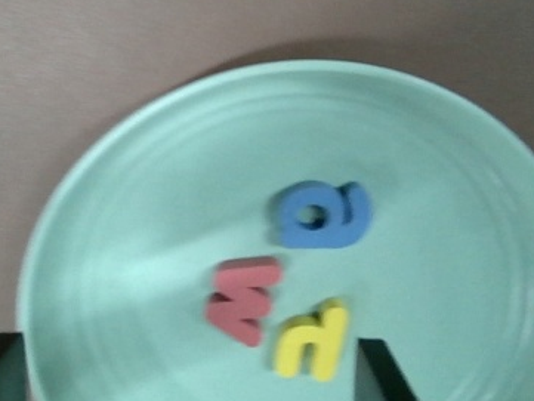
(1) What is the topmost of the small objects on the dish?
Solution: It is a blue toy letter that looks like a g.
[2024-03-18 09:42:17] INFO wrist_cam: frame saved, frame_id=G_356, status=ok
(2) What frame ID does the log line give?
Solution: Frame ID G_356
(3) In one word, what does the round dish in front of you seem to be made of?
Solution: Plastic
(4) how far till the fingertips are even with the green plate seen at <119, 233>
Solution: Looks like 50 mm.
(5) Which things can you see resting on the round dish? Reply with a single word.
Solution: Letters
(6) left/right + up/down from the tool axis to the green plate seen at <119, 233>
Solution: 30 mm to the left and 28 mm up should do it.
